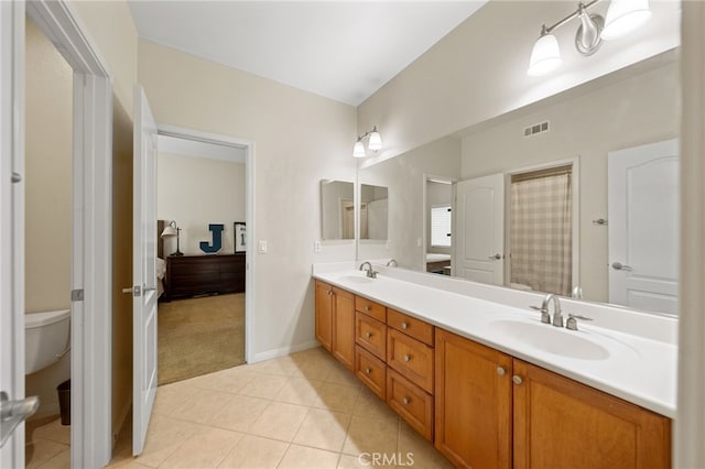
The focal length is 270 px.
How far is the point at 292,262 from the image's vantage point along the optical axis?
8.78ft

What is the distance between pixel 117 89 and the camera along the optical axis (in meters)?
1.56

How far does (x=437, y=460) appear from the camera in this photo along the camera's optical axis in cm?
145

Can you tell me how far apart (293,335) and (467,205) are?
2040mm

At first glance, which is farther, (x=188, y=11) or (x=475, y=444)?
(x=188, y=11)

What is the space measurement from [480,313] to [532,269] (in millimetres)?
386

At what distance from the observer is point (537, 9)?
57.3 inches

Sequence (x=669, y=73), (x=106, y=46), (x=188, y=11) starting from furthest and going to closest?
1. (x=188, y=11)
2. (x=106, y=46)
3. (x=669, y=73)

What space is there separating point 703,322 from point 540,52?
1.52 meters

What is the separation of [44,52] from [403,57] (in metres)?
2.45

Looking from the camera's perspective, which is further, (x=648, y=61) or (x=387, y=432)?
(x=387, y=432)

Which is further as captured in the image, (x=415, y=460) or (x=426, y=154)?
(x=426, y=154)

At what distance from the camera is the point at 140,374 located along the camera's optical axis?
1.45 meters

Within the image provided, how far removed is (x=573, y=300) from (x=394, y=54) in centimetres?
217

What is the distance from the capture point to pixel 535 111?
1.49 metres

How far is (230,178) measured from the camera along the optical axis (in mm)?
5555

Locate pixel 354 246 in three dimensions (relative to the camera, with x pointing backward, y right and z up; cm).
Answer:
(-303, 2, -13)

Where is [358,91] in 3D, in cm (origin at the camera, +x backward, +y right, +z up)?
(-279, 6, 149)

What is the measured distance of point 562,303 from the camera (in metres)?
1.37

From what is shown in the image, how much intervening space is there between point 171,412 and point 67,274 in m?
1.17

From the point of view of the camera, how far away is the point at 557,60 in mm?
1314

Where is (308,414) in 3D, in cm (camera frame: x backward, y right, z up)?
(-180, -29, -121)

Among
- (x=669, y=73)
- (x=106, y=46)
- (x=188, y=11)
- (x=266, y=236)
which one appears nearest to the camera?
(x=669, y=73)
